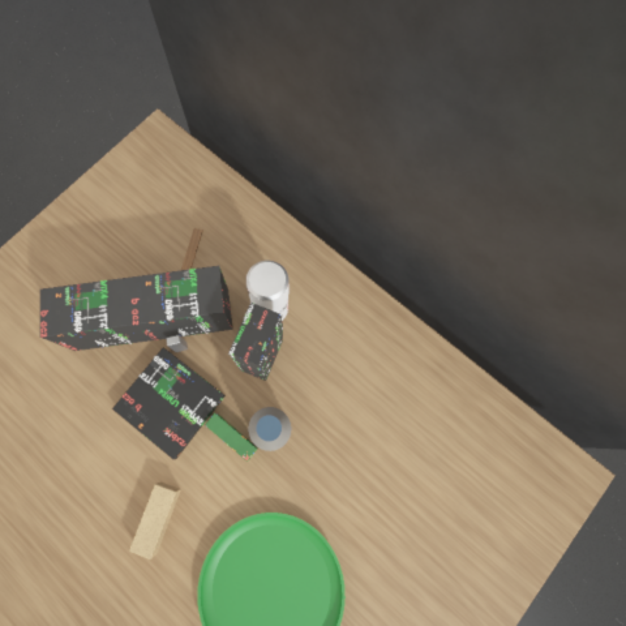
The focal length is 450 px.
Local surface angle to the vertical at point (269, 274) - 90°
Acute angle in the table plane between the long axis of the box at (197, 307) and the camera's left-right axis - 9°
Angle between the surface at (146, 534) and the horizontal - 0°
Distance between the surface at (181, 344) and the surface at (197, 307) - 8.0 cm
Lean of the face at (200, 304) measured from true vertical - 90°
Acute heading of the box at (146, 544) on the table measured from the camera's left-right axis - 72°
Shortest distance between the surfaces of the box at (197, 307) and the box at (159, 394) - 1.6 cm
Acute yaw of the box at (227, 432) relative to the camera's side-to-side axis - 38°
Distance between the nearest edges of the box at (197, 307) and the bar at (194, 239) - 1.5 cm
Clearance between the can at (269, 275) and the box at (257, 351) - 1.3 cm
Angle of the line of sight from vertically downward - 15°
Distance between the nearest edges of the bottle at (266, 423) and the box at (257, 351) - 4.1 cm
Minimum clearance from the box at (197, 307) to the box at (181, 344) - 1.0 cm
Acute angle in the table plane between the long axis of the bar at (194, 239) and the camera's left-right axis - 78°
